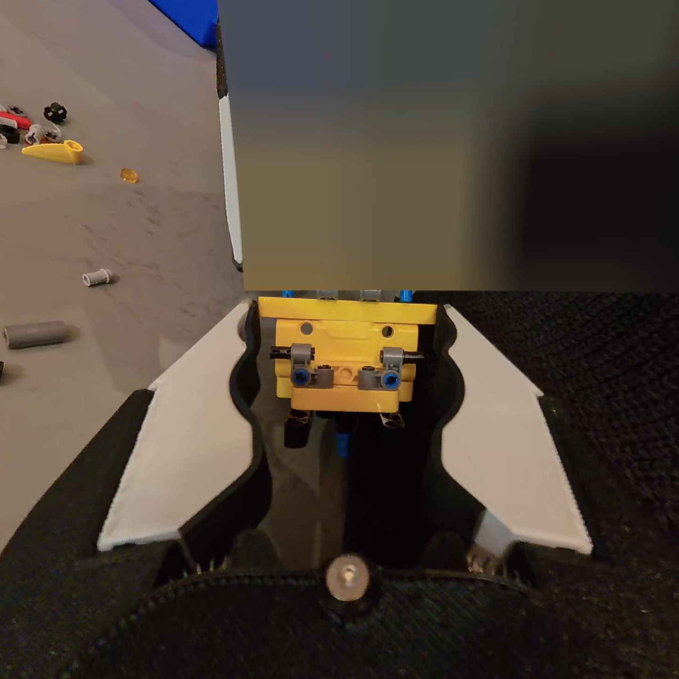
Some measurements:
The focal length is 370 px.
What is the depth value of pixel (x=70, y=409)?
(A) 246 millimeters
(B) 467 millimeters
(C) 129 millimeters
C
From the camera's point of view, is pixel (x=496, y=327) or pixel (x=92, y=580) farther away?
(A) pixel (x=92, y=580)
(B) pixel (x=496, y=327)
B
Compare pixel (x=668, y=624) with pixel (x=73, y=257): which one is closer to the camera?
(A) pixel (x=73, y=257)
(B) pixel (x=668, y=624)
B
